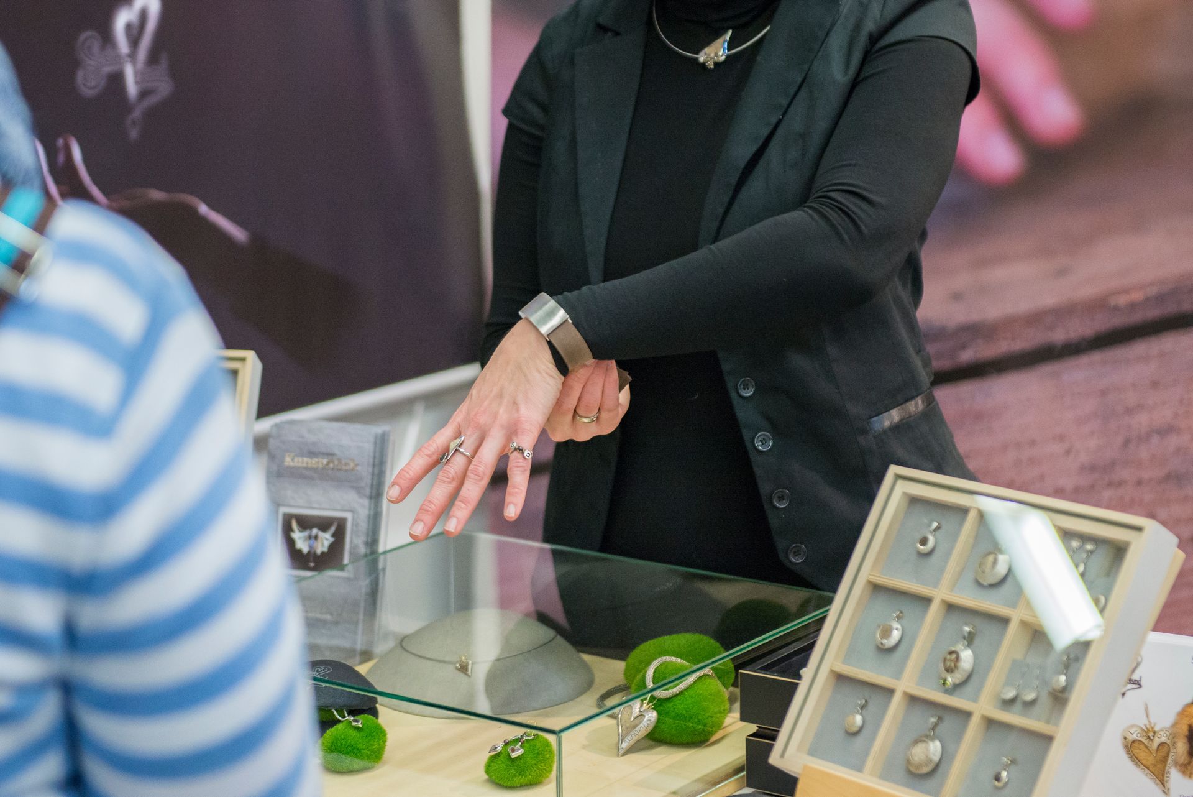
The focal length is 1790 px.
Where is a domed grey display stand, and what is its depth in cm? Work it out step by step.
Position in the image: (481, 666)
Edges: (369, 671), (586, 664)
Apparent span = √((586 - 369)² + (671 - 664)²) = 217 px
Actual span ≈ 14.6 cm
Depth = focal length · actual span / apparent span = 1790 · 14.6 / 217 = 120.4 cm
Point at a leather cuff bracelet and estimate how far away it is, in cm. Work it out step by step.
Position in the image: (557, 329)
Edges: (532, 298), (586, 363)
Apparent span = √((586 - 532)² + (363 - 298)²) = 85 px
Actual span ≈ 6.2 cm
Depth = focal length · actual span / apparent span = 1790 · 6.2 / 85 = 130.6 cm
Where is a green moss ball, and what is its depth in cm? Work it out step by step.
Position in the image: (680, 651)
Edges: (626, 660), (732, 663)
Apparent span = √((732 - 626)² + (663 - 660)²) = 106 px
Actual span ≈ 7.3 cm
Depth = focal length · actual span / apparent span = 1790 · 7.3 / 106 = 123.3 cm
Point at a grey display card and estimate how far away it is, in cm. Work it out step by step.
Position in the image: (330, 526)
Edges: (321, 421), (345, 660)
Apparent span = √((345 - 321)² + (660 - 421)²) = 240 px
Actual span ≈ 21.9 cm
Depth = focal length · actual span / apparent span = 1790 · 21.9 / 240 = 163.3 cm
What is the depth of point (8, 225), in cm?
74.2
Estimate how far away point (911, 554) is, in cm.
109.4
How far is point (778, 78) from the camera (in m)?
1.479
